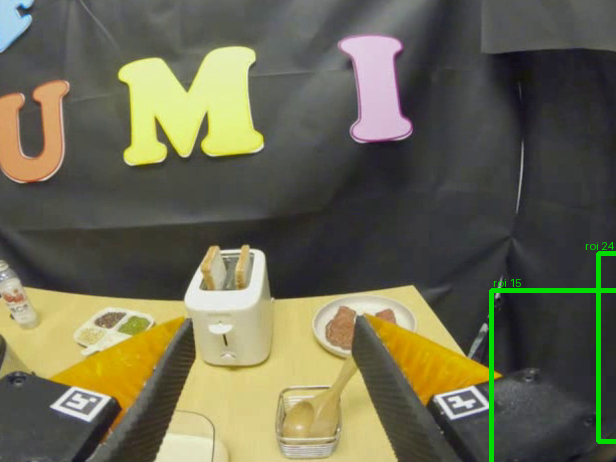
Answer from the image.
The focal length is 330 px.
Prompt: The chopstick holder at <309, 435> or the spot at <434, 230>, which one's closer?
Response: the chopstick holder at <309, 435>

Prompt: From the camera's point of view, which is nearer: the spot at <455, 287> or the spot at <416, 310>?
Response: the spot at <416, 310>

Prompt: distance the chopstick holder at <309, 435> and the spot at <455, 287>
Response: about 0.762 m

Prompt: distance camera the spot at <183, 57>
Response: about 0.648 m

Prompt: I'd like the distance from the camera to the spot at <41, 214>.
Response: about 0.667 m

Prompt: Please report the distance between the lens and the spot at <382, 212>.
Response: about 0.823 m

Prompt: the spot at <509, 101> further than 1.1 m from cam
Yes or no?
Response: no

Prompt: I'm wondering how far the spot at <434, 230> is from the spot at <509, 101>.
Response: about 0.502 m

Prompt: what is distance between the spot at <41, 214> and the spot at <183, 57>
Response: about 0.627 m

